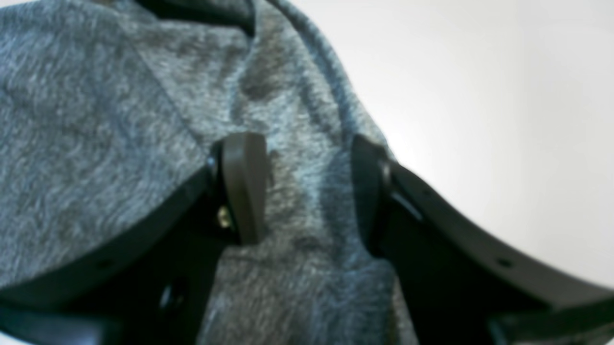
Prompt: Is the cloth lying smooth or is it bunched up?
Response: The cloth is bunched up, with folds and creases in it.

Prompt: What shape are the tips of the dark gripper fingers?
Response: Blunt, with rounded corners

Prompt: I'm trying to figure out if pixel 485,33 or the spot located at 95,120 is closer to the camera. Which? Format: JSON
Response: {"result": "spot located at 95,120"}

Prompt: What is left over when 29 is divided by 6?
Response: The remainder is 5, because 6 times 4 is 24.

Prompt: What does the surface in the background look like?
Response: A plain, pale, whitish surface

